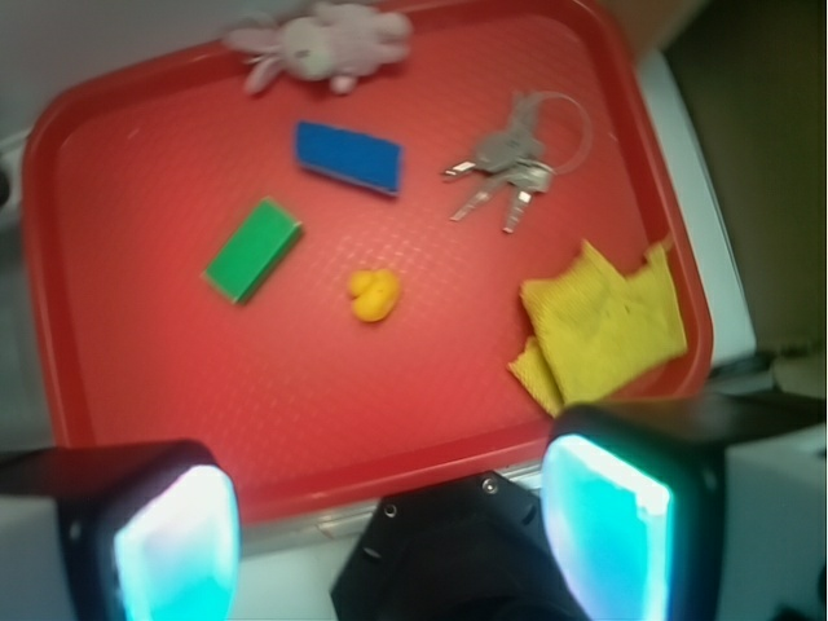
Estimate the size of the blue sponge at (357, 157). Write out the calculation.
Physical size ≈ 6.6 cm
Edge pixels: (296, 140), (399, 170)
Size in the image = √((399 − 296)² + (170 − 140)²) = 107 px
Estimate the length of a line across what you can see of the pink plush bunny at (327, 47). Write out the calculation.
Physical size ≈ 11.3 cm
Edge pixels: (229, 47), (408, 47)
Size in the image = 408 − 229 = 179 px
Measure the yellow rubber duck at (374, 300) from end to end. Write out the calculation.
Physical size ≈ 2.8 cm
Edge pixels: (373, 271), (376, 321)
Size in the image = √((376 − 373)² + (321 − 271)²) = 50 px
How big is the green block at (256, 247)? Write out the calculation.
Physical size ≈ 6.1 cm
Edge pixels: (220, 291), (285, 213)
Size in the image = √((285 − 220)² + (291 − 213)²) = 102 px
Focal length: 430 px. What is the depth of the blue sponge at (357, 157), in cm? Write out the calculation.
Distance = focal length × physical size ÷ size in the image = 430 × 6.6 ÷ 107 = 26.5 cm
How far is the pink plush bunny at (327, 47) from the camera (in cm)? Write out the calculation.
Distance = focal length × physical size ÷ size in the image = 430 × 11.3 ÷ 179 = 27.1 cm
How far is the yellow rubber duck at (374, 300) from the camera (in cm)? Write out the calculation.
Distance = focal length × physical size ÷ size in the image = 430 × 2.8 ÷ 50 = 24.1 cm
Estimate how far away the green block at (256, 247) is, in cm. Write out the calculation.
Distance = focal length × physical size ÷ size in the image = 430 × 6.1 ÷ 102 = 25.7 cm
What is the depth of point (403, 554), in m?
0.237
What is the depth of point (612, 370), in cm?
24.2
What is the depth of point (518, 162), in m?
0.264
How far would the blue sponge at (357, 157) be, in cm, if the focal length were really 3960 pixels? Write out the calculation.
Distance = focal length × physical size ÷ size in the image = 3960 × 6.6 ÷ 107 = 244.3 cm
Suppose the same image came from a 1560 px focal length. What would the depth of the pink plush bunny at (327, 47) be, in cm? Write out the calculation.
Distance = focal length × physical size ÷ size in the image = 1560 × 11.3 ÷ 179 = 98.5 cm
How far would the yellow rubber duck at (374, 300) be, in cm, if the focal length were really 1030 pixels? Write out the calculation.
Distance = focal length × physical size ÷ size in the image = 1030 × 2.8 ÷ 50 = 57.7 cm
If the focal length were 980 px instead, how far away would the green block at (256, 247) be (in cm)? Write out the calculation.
Distance = focal length × physical size ÷ size in the image = 980 × 6.1 ÷ 102 = 58.6 cm
